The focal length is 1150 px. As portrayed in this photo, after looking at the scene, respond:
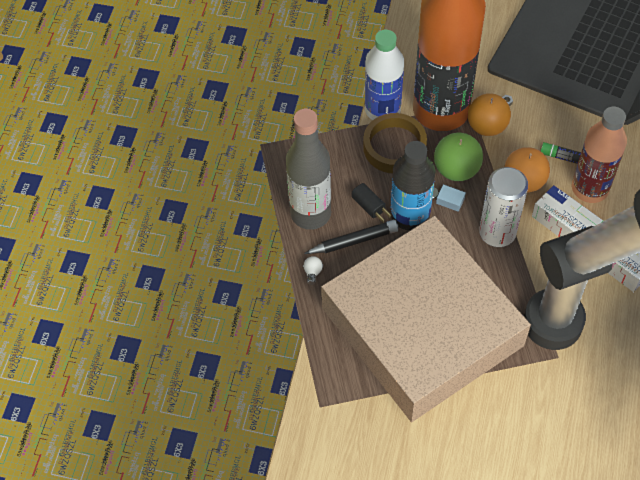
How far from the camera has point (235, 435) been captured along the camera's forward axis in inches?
92.95

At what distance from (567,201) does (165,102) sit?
4.600 ft

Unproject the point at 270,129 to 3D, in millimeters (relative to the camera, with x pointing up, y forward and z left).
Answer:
(265, 2747, 119)

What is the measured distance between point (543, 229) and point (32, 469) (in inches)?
48.56

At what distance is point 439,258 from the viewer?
155.3 centimetres

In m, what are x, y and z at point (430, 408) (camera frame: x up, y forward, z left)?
(-0.222, 1.511, -0.146)

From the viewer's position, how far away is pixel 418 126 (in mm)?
1718

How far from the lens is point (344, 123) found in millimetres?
2751

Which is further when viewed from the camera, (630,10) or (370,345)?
(630,10)

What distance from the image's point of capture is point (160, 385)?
2.421 metres

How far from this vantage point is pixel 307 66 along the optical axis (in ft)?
9.320

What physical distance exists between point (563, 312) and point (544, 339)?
0.060 metres

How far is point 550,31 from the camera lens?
1.820 metres

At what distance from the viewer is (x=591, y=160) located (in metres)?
1.591

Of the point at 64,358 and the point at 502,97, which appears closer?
the point at 502,97

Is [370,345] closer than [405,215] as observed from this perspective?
Yes

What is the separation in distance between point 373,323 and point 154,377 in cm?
103.1
